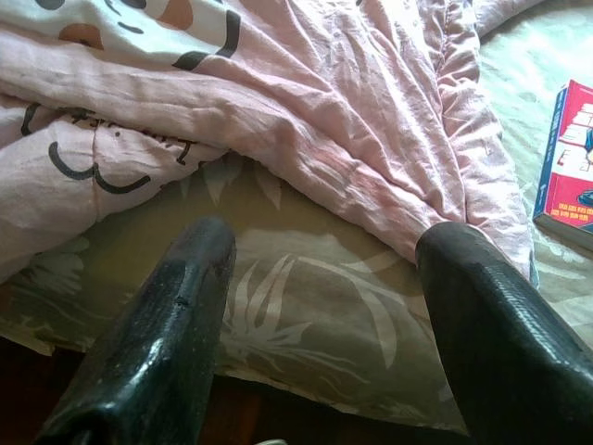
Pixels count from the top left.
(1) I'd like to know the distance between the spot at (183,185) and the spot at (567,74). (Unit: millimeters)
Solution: 394 mm
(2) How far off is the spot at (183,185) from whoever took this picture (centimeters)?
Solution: 24.1 cm
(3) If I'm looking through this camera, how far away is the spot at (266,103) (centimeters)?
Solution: 22.3 cm
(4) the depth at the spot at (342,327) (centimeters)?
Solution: 24.0 cm
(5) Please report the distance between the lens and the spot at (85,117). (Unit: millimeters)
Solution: 214 mm
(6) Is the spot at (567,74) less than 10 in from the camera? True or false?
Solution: false
